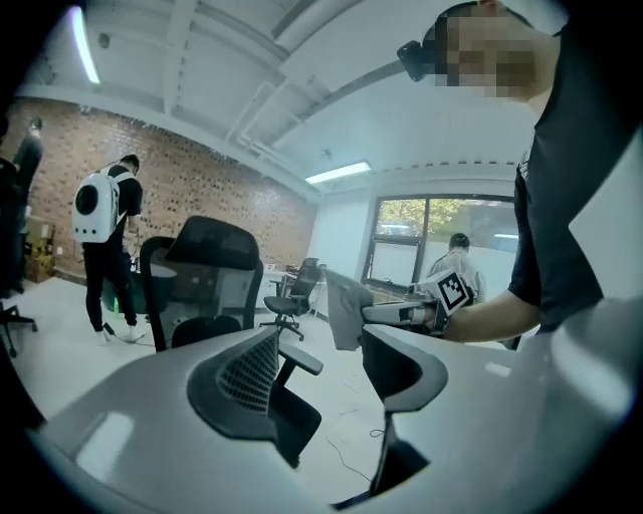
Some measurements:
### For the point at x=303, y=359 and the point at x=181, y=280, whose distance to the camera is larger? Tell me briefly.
The farther one is the point at x=303, y=359.

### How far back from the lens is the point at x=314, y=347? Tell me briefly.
1.89 meters.

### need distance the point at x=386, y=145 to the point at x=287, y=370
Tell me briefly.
I'd say 2.71 meters.

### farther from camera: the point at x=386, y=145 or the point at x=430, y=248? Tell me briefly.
My answer is the point at x=430, y=248.

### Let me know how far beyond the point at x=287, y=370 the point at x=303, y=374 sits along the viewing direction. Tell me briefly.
About 0.75 meters.

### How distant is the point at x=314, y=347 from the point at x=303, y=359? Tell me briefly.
Somewhere around 1.56 meters.

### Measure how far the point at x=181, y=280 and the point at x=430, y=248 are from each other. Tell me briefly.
Approximately 2.93 meters.

